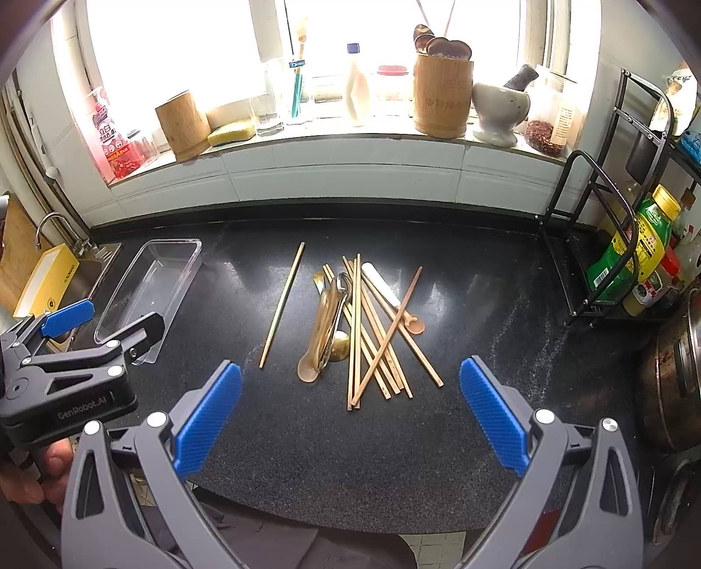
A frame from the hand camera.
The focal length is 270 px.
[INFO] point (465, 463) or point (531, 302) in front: point (465, 463)
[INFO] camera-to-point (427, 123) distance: 36 centimeters
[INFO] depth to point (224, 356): 37 centimeters
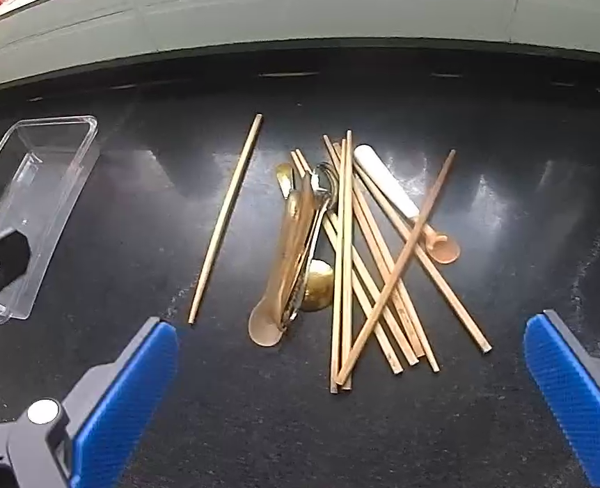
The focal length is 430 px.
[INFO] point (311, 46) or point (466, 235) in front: point (466, 235)
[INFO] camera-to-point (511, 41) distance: 40 centimeters
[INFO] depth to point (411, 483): 27 centimeters
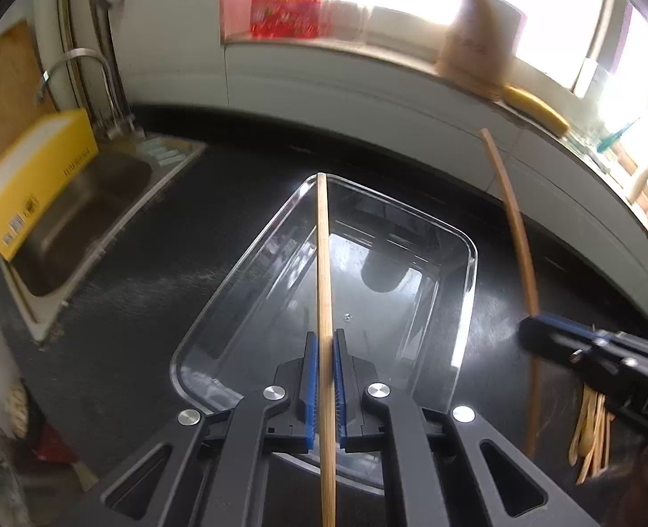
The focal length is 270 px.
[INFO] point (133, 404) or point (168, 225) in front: point (133, 404)
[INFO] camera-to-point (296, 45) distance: 29 centimeters
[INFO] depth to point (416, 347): 25 centimeters
